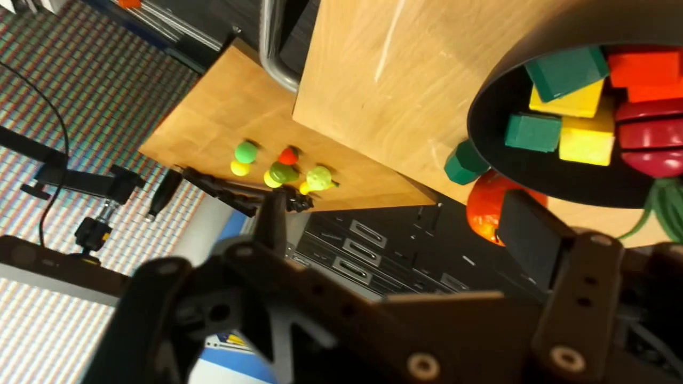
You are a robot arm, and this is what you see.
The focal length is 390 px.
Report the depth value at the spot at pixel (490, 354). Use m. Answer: The depth is 0.078 m.
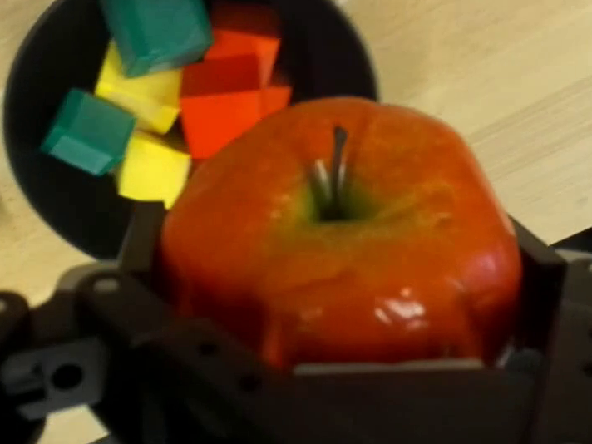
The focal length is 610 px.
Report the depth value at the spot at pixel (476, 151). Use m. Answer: The depth is 0.387 m.
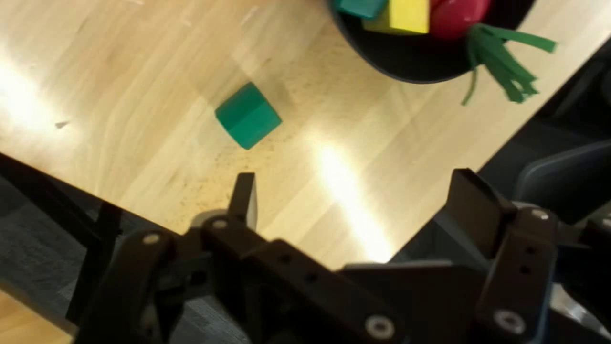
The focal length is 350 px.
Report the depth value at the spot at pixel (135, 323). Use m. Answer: The depth is 0.072 m.
